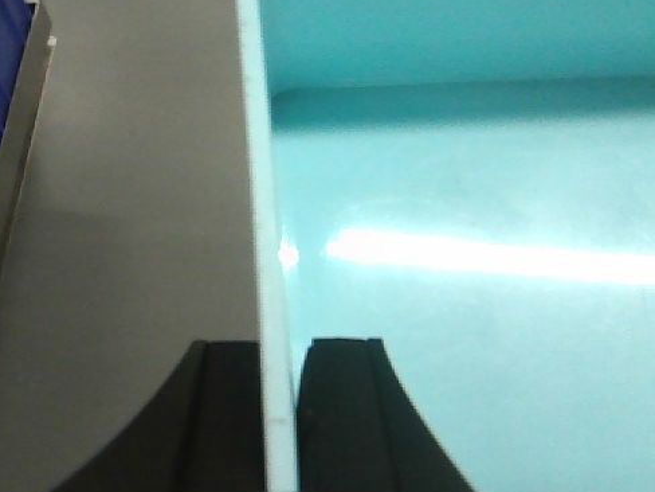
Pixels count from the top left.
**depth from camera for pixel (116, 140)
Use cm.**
The camera is separated from pixel (116, 140) by 114.0 cm.

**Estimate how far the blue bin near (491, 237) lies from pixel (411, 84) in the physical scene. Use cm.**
The distance from pixel (411, 84) to the blue bin near (491, 237) is 6.7 cm.

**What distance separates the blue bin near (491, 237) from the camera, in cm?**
From the lens, the blue bin near (491, 237) is about 22.4 cm away.

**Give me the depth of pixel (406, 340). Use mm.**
Relative to the camera, pixel (406, 340) sits at a depth of 219 mm.

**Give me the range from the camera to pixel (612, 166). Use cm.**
Pixel (612, 166) has a depth from the camera of 23.6 cm.

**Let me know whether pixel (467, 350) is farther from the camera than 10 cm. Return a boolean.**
True

